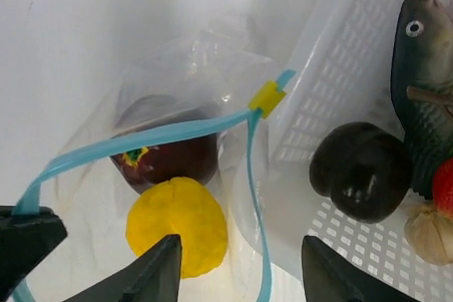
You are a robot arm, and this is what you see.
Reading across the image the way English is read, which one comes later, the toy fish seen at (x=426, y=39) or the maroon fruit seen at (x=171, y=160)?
the toy fish
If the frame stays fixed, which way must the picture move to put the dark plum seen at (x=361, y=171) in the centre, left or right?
left
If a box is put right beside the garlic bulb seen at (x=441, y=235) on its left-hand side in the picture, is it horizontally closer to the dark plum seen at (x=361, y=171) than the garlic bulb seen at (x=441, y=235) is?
yes
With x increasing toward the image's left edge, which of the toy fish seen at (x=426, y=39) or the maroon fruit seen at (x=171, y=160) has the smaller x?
the toy fish
